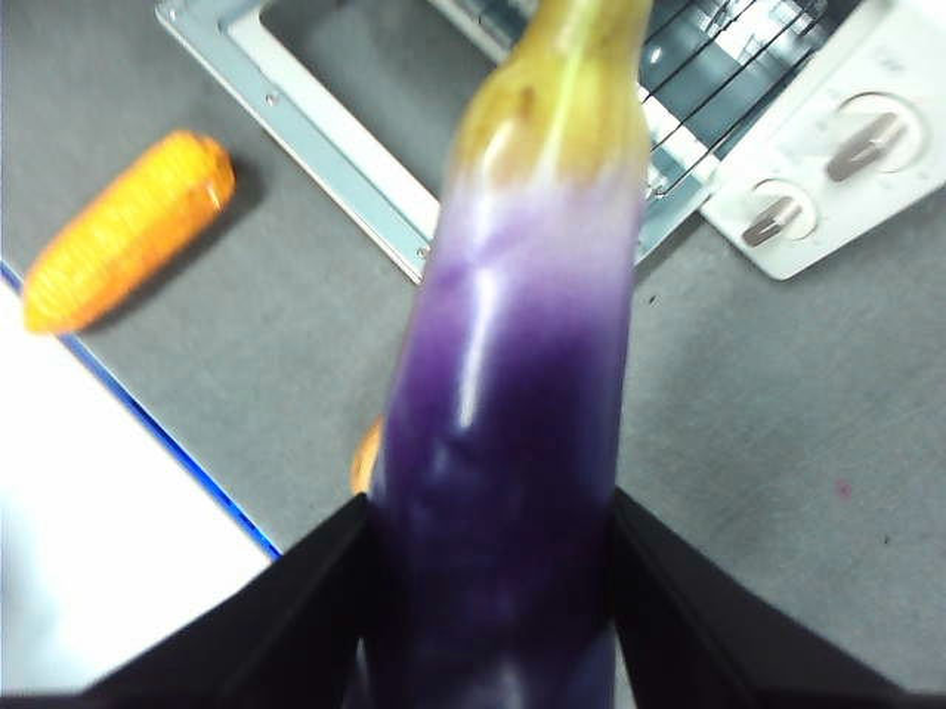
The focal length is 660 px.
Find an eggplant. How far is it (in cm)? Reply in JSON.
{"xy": [491, 494], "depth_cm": 9.9}
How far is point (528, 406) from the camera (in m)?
0.10
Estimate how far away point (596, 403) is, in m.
0.10
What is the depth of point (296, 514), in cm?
36.2
